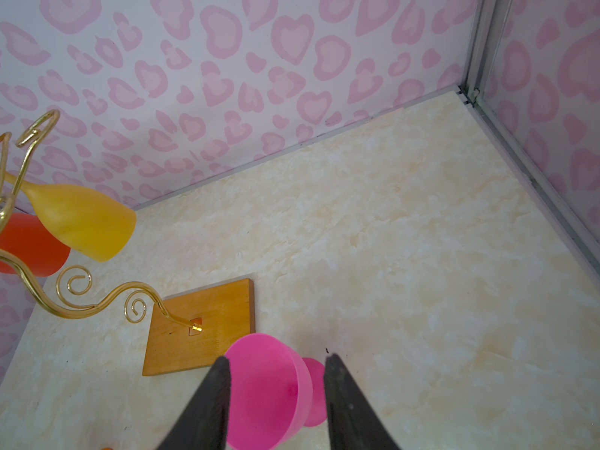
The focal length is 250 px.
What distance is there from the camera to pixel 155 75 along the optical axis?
0.45 meters

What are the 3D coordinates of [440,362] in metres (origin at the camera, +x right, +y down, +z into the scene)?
(0.166, 0.156, 0.322)

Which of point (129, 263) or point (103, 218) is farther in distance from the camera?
point (129, 263)

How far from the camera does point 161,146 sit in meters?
0.56

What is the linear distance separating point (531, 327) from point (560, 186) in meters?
0.23

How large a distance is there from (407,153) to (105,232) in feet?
1.63

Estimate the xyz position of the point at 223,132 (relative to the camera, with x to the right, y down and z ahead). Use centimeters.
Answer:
(-17.7, -19.7, 55.7)

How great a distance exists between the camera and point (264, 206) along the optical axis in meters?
0.53

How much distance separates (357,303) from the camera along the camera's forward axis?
1.252ft

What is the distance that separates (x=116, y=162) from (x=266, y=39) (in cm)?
45.6

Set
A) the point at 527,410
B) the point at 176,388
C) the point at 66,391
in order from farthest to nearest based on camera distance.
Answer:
1. the point at 66,391
2. the point at 176,388
3. the point at 527,410

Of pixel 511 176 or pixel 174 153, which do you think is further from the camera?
pixel 174 153

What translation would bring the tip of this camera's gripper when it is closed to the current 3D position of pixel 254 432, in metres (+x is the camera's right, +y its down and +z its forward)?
(-0.032, 0.126, 0.131)

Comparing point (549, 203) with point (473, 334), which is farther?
point (549, 203)

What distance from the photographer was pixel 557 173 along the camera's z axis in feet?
1.37

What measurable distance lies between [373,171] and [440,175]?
0.345ft

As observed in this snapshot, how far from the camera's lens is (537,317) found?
31.8 centimetres

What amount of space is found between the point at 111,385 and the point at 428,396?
0.53 m

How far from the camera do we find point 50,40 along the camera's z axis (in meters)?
0.38

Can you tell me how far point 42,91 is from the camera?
43.8 cm

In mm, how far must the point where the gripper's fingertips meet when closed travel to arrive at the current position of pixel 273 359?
196

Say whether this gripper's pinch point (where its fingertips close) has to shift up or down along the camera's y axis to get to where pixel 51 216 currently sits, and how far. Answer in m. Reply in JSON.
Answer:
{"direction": "up", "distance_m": 0.061}

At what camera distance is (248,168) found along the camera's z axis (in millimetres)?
597

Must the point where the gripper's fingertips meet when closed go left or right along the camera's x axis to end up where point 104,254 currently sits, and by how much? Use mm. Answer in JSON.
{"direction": "left", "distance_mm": 257}

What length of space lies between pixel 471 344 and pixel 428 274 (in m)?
0.09

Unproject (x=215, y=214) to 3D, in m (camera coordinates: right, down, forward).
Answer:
(-0.196, -0.022, 0.560)

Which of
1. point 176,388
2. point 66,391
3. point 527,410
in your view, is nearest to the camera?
point 527,410
